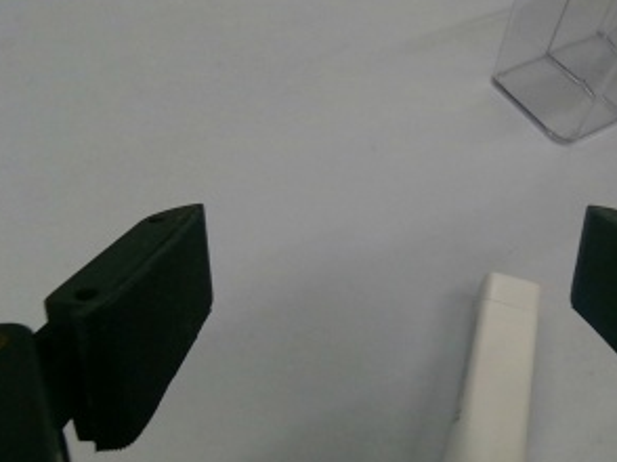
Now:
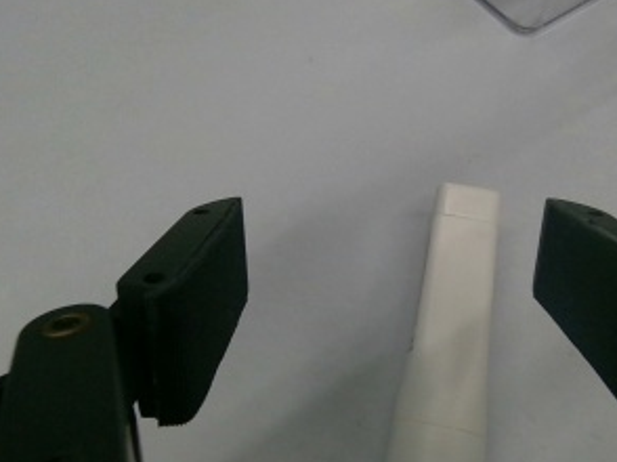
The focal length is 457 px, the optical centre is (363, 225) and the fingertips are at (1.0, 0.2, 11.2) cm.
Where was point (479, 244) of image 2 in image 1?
[522, 327]
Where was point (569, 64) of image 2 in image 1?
[602, 174]
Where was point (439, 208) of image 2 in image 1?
[486, 294]
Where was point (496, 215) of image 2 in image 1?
[537, 304]
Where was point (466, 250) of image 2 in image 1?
[510, 335]
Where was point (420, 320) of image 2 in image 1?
[467, 390]
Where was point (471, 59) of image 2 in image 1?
[514, 162]
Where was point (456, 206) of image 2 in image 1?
[501, 294]
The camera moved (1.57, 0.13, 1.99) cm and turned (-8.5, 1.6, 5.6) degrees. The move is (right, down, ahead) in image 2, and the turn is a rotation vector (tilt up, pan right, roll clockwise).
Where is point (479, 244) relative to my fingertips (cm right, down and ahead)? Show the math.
Same point in image 1: (522, 327)
Lens distortion: small
Corrected for the turn = (522, 327) rotated by (8.5, -1.6, -5.6) degrees = (511, 242)
Shift in x = 511 - 479 = 32 px
Pixels from centre = 511 - 363 = 148 px
Depth = (focal length * move right - pixels from centre * move ahead) / shift = (457 * 1.57 - 148 * 1.99) / 32 = (717.49 - 294.52) / 32 = 422.97 / 32 = 13.2 cm
Right of the camera = (x - centre x) * depth / focal length = (479 - 363) * 13.2 / 457 = 3.4 cm
Down from the camera = (y - centre y) * depth / focal length = (244 - 225) * 13.2 / 457 = 0.5 cm
From the fingertips = (right, down, depth) - fingertips = (3.4, 0.5, 13.2) - (1.0, 0.2, 11.2) = (2.4, 0.3, 2.0) cm
Between the fingers? no
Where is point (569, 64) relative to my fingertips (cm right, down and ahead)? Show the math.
Same point in image 1: (602, 174)
Lens distortion: small
Corrected for the turn = (602, 174) rotated by (8.5, -1.6, -5.6) degrees = (584, 82)
Shift in y = 82 - 64 = 18 px
Pixels from centre = 82 - 225 = -143 px
Depth = (focal length * move down - pixels from centre * move ahead) / shift = (457 * 0.13 - (-143) * 1.99) / 18 = (59.41 - (-284.57)) / 18 = 343.98 / 18 = 19.1 cm
Right of the camera = (x - centre x) * depth / focal length = (569 - 363) * 19.1 / 457 = 8.6 cm
Down from the camera = (y - centre y) * depth / focal length = (64 - 225) * 19.1 / 457 = -6.7 cm
From the fingertips = (right, down, depth) - fingertips = (8.6, -6.7, 19.1) - (1.0, 0.2, 11.2) = (7.6, -6.9, 7.9) cm
Between the fingers? no
